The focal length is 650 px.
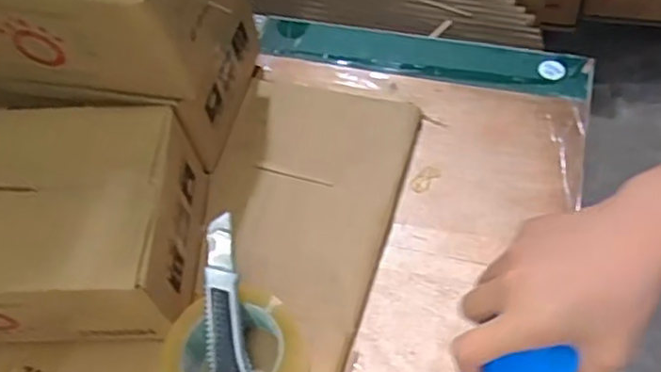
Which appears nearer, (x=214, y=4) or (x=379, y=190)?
(x=214, y=4)

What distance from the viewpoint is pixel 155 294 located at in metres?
0.516

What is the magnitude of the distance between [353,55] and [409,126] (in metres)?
0.137

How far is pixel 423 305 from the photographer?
588 millimetres

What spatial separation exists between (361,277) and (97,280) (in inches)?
8.93

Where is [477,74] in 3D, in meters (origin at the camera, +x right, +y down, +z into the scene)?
(0.170, -0.128, 0.729)

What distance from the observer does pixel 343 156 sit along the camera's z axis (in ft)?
2.227

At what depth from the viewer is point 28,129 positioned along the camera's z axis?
578 millimetres

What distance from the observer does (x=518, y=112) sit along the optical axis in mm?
692

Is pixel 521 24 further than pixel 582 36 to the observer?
No

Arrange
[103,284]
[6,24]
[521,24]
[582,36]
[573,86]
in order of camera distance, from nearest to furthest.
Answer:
[103,284]
[6,24]
[573,86]
[521,24]
[582,36]

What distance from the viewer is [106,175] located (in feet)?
1.801

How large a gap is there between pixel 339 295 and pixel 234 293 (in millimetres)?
105

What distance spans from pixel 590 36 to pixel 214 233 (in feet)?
4.217

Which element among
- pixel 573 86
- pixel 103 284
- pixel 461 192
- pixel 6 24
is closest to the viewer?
pixel 103 284

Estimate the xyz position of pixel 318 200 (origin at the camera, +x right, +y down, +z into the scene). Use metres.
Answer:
(-0.011, 0.014, 0.650)

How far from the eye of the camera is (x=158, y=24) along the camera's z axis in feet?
1.665

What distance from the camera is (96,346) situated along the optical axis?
0.590m

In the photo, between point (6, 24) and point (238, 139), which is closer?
point (6, 24)

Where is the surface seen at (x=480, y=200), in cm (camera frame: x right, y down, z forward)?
(15.1, 1.4, 63.9)

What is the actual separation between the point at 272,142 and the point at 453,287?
0.798 ft

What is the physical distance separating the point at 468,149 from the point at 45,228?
40.2 centimetres

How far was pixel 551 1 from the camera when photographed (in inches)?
56.63
